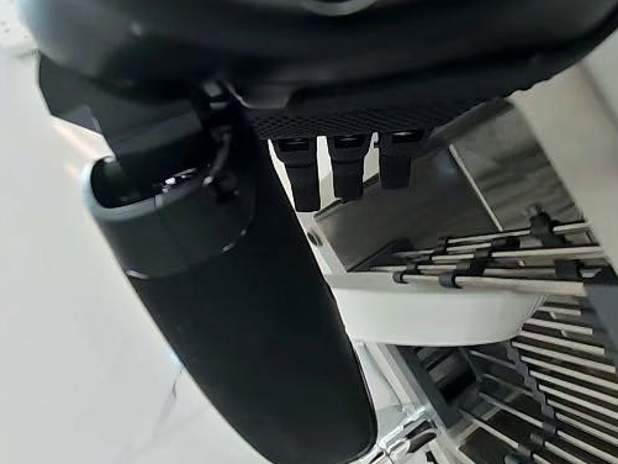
camera range to the surface at (104, 325) - 516 millimetres.
camera range to the surface at (612, 383) - 259 millimetres.
camera range to the surface at (489, 311) - 208 millimetres.
camera range to the surface at (360, 393) - 89 millimetres.
camera range to the surface at (416, 107) - 76 millimetres.
camera range to the surface at (613, 246) - 119 millimetres.
sensor-to-surface at (273, 186) distance - 68 millimetres.
true distance the surface at (104, 325) to the surface at (613, 246) - 564 millimetres.
